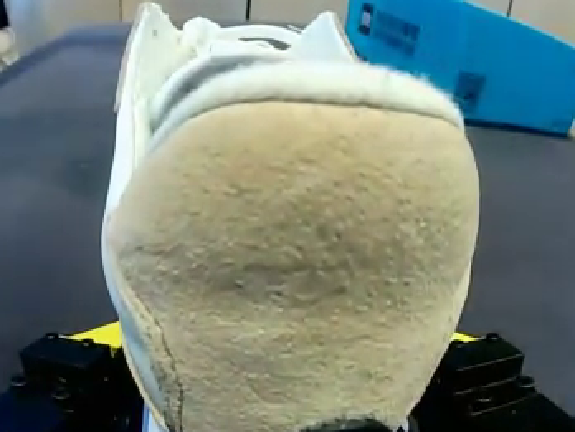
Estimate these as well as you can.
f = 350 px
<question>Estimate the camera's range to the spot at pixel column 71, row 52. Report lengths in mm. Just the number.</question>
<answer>483</answer>
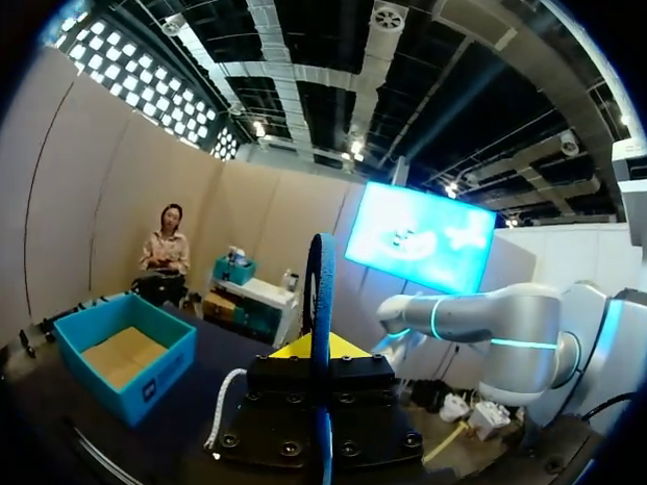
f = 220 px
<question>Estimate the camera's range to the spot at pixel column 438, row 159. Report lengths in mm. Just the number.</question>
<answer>5245</answer>
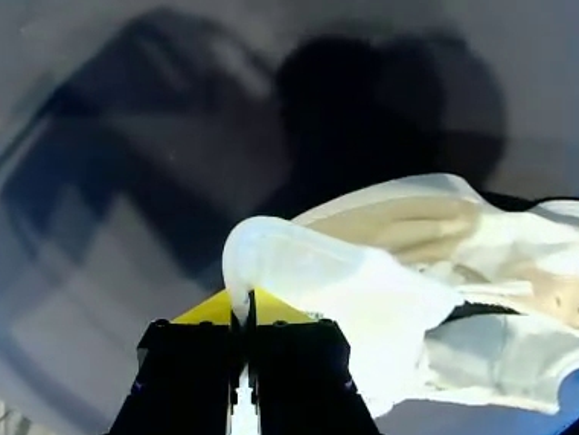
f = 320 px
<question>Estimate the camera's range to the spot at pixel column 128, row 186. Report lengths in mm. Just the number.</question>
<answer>188</answer>
